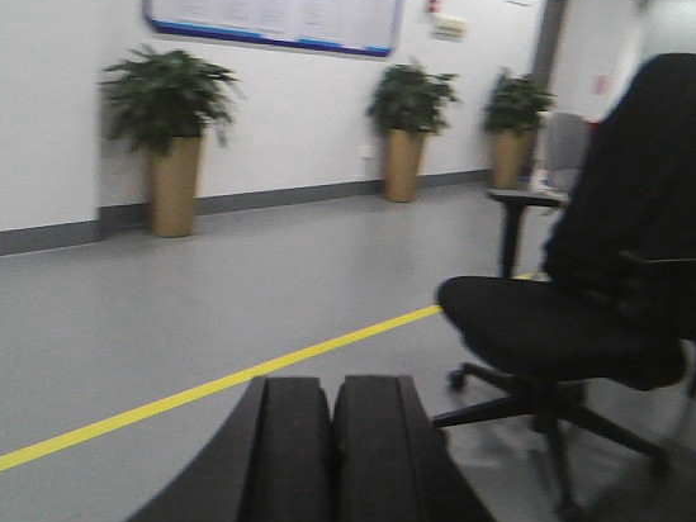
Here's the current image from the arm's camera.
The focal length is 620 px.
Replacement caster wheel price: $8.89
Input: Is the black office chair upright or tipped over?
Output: Upright
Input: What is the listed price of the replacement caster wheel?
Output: $8.89
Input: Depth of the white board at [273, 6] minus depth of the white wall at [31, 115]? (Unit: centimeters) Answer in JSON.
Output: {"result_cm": 91}
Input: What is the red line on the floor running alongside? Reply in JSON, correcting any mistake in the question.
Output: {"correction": "The line on the floor is yellow, not red."}
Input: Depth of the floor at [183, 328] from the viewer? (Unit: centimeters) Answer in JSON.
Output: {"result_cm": 228}
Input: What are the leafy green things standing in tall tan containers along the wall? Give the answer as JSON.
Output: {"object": "potted plants"}
